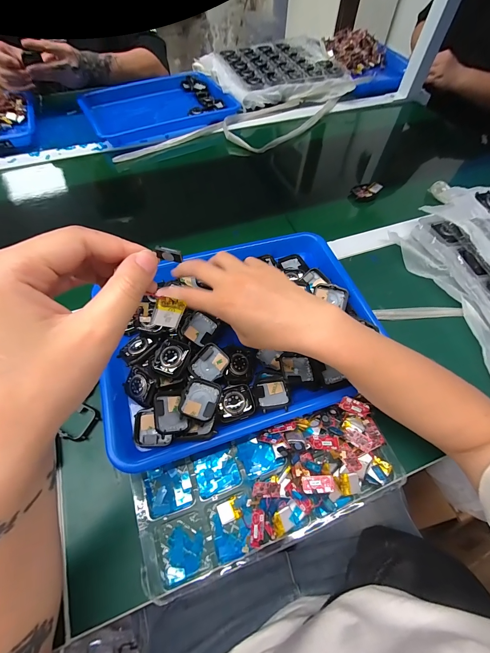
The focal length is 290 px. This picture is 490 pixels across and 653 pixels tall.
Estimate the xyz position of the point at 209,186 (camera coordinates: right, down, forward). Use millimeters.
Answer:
(-88, -344, 705)

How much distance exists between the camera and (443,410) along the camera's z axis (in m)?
0.250

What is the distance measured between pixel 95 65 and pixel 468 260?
0.900 meters

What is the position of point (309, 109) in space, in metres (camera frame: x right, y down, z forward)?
(0.150, -0.507, 0.669)

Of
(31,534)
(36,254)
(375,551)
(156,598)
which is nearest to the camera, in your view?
(36,254)

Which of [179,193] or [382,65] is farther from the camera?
[382,65]

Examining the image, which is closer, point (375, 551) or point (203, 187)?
point (375, 551)

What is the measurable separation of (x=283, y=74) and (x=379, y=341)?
0.777 metres

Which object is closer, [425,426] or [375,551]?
[425,426]

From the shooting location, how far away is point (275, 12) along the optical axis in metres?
1.649

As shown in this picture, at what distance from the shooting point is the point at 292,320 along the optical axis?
0.238m

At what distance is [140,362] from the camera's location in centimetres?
31.8

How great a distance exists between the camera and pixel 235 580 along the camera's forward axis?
0.402 metres

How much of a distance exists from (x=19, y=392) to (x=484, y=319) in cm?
48.5

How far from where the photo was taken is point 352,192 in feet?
1.752

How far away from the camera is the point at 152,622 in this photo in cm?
38.4

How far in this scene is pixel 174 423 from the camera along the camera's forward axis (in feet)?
0.928

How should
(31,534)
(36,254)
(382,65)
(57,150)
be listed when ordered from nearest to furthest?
1. (36,254)
2. (31,534)
3. (57,150)
4. (382,65)

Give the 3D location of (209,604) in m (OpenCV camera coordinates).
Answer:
(-0.048, 0.370, 0.380)

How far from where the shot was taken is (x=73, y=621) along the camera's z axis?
0.800ft

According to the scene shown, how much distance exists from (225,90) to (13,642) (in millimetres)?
893

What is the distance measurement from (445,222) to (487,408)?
0.997 ft

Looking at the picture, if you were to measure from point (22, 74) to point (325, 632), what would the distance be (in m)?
1.036
